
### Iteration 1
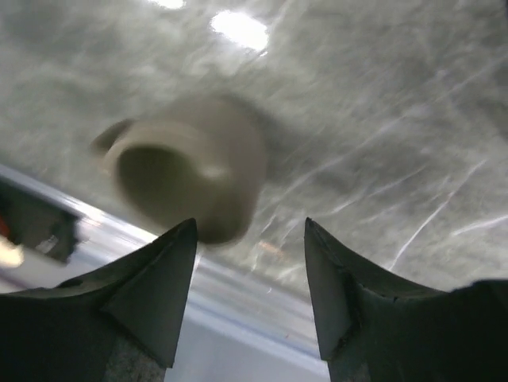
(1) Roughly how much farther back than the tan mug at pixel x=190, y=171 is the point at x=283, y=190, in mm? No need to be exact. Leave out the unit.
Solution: 28
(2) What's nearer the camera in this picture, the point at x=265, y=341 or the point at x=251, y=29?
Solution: point at x=251, y=29
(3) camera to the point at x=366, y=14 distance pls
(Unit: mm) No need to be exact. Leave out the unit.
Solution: 126

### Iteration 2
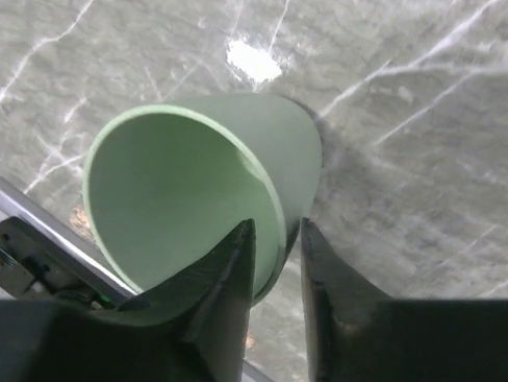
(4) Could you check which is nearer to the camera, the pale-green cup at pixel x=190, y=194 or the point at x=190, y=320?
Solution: point at x=190, y=320
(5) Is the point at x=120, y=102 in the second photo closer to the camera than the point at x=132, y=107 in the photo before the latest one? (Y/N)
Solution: N.

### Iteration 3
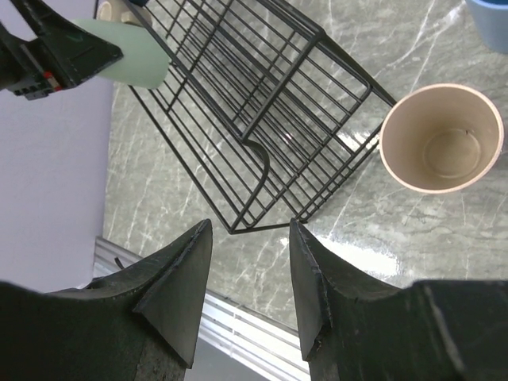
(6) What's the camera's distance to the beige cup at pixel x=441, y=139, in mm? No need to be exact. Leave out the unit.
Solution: 354
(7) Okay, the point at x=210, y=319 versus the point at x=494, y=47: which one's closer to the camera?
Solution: point at x=494, y=47
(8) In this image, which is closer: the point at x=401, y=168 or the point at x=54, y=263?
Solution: point at x=401, y=168
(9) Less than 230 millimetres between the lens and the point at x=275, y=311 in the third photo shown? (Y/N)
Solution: N.
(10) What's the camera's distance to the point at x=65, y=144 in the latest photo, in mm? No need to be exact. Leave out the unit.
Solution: 731

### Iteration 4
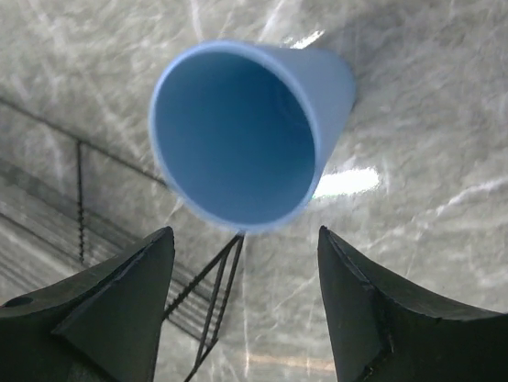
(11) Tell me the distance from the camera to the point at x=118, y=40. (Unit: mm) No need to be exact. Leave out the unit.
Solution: 321

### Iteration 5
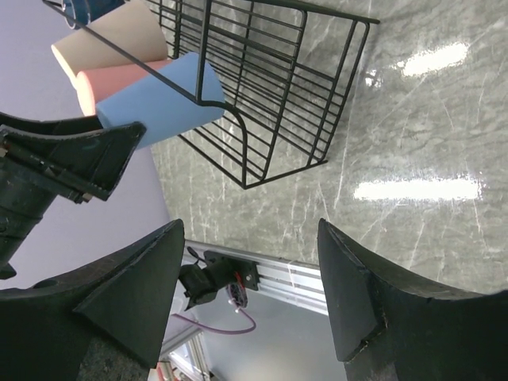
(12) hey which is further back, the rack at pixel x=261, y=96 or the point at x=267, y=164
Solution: rack at pixel x=261, y=96
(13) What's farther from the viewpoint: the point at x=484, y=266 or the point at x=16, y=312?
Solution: point at x=484, y=266
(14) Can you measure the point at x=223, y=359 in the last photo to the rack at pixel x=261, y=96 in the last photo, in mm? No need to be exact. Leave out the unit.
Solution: 791
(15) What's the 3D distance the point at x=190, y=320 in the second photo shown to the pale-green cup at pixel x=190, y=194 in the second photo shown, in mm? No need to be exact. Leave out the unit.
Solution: 133
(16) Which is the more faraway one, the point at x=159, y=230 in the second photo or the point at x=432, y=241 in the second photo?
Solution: point at x=432, y=241 in the second photo
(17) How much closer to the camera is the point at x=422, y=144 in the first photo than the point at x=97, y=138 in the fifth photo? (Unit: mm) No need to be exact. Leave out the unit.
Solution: 141
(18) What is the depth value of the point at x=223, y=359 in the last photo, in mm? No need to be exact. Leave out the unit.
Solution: 936
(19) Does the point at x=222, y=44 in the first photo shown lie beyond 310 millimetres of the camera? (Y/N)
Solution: N.
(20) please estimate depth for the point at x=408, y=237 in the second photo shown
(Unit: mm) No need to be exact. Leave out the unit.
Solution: 222
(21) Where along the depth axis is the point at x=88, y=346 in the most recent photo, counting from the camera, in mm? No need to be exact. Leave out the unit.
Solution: 69
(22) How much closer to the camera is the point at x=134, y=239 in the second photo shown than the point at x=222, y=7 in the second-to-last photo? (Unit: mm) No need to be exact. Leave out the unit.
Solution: 98
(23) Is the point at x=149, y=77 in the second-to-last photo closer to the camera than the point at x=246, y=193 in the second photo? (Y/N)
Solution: N.
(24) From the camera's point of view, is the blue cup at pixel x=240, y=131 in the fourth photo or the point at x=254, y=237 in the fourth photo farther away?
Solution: point at x=254, y=237 in the fourth photo
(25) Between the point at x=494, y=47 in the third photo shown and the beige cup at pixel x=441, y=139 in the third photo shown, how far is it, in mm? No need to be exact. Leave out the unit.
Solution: 101
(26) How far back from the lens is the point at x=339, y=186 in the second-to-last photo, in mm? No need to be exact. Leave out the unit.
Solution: 286
